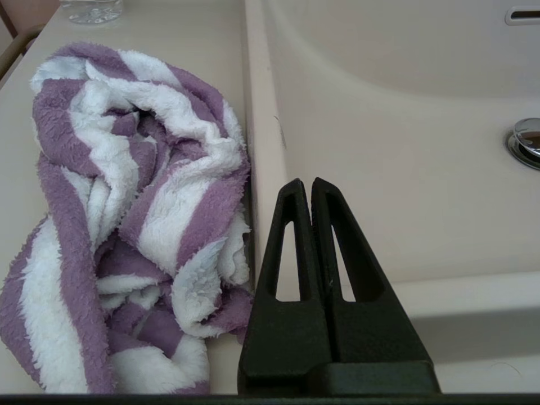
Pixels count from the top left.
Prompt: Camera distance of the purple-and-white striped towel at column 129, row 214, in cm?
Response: 18.0cm

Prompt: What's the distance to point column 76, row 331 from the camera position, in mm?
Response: 143mm

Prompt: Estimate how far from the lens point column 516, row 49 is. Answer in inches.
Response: 15.6in

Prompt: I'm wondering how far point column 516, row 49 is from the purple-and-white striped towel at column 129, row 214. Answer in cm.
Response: 44.0cm

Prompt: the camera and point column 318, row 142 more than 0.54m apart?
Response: no

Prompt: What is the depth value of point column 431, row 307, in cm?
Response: 14.0cm

